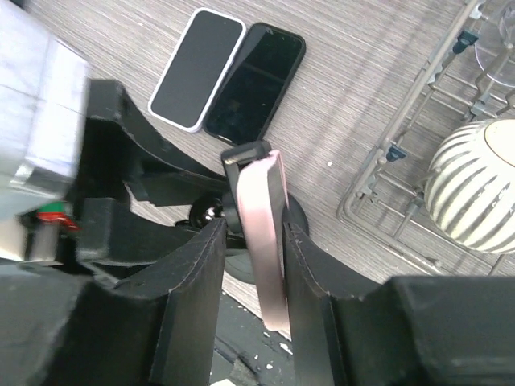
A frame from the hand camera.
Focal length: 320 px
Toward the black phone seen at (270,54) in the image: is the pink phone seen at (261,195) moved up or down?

up

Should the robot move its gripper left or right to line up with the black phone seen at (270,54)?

right

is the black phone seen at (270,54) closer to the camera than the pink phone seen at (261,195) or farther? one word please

farther

